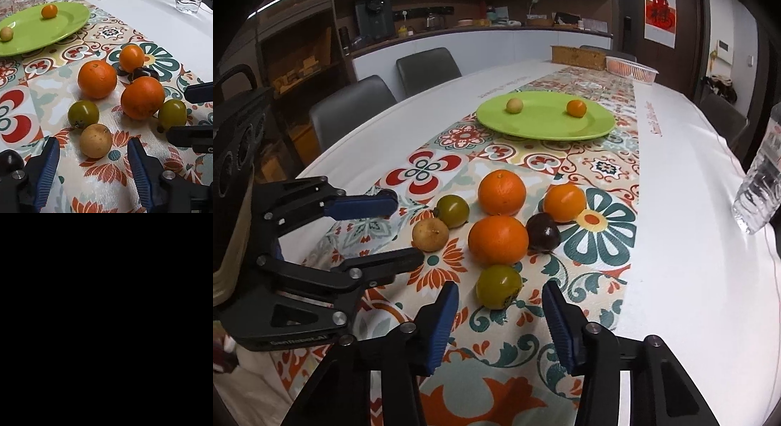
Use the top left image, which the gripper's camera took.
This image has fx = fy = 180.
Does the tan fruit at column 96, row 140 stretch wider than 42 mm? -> No.
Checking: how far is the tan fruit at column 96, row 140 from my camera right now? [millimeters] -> Approx. 125 mm.
